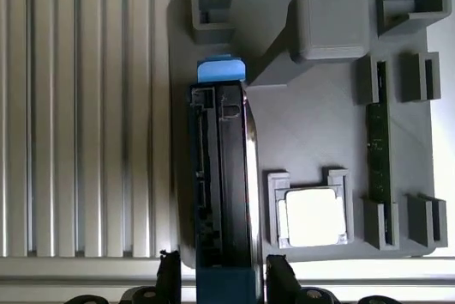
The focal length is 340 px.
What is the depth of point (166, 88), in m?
0.276
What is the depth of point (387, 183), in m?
0.243
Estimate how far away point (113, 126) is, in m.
0.277
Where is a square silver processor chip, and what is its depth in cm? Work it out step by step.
Position in the image: (312, 219)
Edges: (279, 219), (344, 215)
Apparent size = sqrt((344 - 279)**2 + (219 - 215)**2) = 65 px
Real size ~ 4.9 cm
Distance from the camera = focal length * real size / apparent size = 340 * 4.9 / 65 = 25.6 cm
